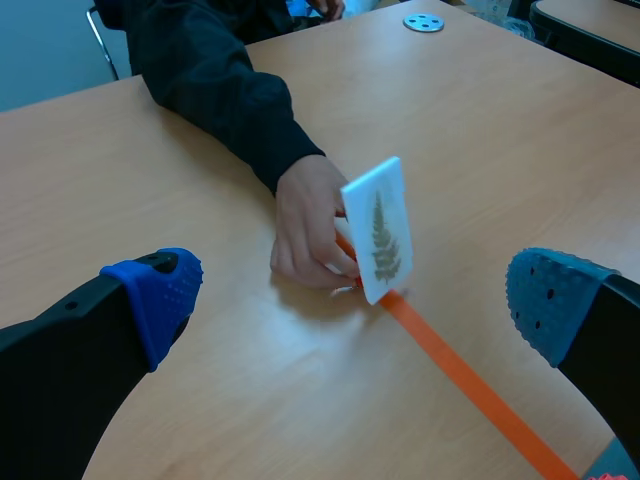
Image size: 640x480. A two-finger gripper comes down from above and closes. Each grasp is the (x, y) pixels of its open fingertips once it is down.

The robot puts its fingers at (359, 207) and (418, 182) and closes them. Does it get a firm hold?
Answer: No

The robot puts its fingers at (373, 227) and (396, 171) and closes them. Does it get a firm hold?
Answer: No

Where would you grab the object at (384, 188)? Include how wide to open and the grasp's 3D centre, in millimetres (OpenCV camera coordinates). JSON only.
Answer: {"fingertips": [[328, 199], [417, 212]], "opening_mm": 66, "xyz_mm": [37, -31, 293]}

